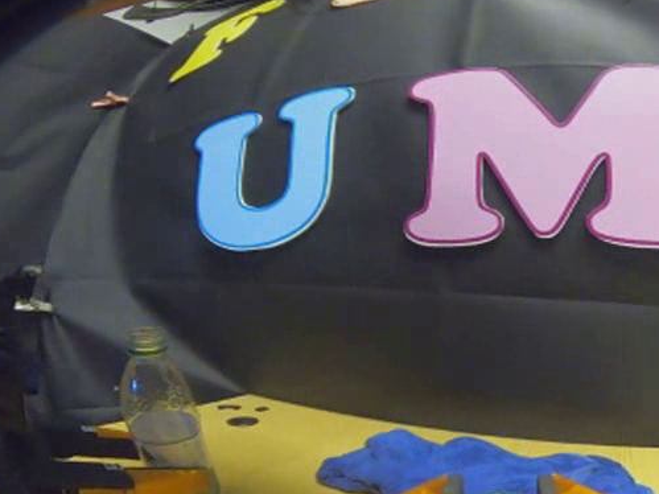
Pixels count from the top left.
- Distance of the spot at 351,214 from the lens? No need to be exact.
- 0.61 metres.
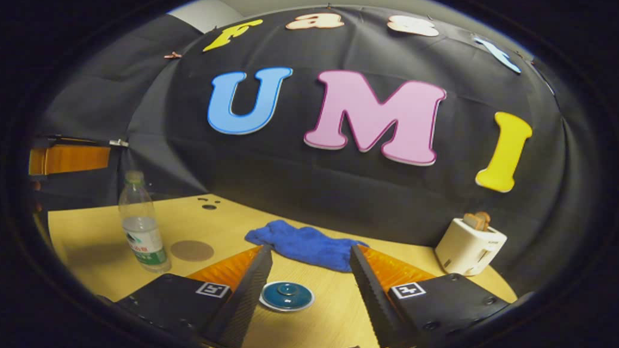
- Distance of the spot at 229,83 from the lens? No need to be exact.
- 0.61 metres.
